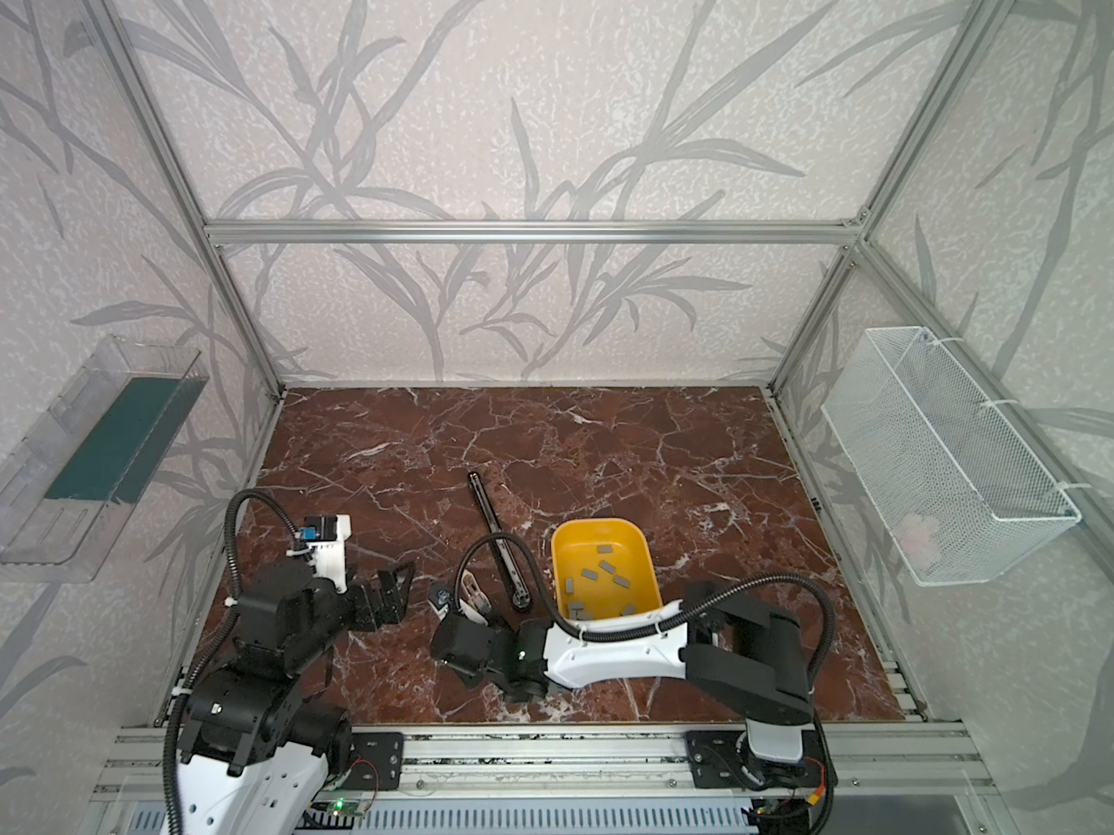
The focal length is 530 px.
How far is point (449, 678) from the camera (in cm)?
83.7
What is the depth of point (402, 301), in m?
1.100
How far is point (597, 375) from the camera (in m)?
1.273
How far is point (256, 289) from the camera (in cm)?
107.2
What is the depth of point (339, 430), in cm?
115.5
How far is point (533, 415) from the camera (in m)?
1.182
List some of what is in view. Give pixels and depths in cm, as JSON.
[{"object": "aluminium base rail", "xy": [375, 755], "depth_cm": 75.6}]
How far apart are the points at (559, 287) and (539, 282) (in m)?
0.043
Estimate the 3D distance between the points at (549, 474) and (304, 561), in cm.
61.9
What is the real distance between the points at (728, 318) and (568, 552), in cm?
63.1
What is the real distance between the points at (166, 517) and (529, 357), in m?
0.783
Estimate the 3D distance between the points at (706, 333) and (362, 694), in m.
0.991
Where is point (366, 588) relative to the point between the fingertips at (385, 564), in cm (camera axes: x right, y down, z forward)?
0.2, 0.0, -10.7
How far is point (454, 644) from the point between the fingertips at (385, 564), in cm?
15.8
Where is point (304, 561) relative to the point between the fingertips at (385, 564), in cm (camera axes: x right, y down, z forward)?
-4.6, -4.6, -17.0
